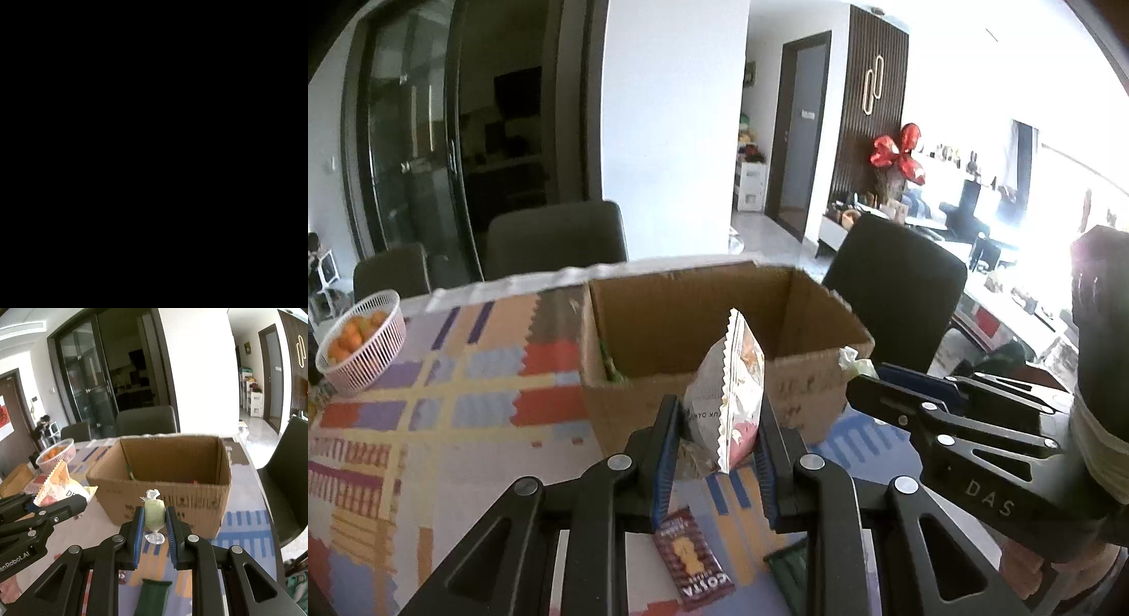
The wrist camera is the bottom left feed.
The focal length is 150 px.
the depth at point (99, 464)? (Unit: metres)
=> Point (99, 464) sits about 0.269 m away.
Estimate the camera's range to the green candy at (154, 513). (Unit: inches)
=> The depth is 4.3 in.
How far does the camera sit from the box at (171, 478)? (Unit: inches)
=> Close to 14.2 in.
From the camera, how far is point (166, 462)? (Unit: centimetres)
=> It's roughly 33.7 cm from the lens.
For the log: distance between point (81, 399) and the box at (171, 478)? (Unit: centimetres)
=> About 191.3 cm.
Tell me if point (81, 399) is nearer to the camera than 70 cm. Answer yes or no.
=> no
